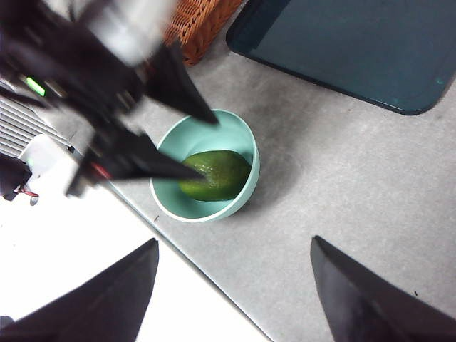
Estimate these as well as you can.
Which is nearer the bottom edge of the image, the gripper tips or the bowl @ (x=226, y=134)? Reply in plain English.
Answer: The gripper tips are closer to the bottom edge than the bowl @ (x=226, y=134).
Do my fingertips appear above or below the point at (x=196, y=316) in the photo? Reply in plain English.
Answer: In the photo, the fingertips are above the point at (x=196, y=316).
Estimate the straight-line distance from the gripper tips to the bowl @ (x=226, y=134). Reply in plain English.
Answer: 9.7 inches.
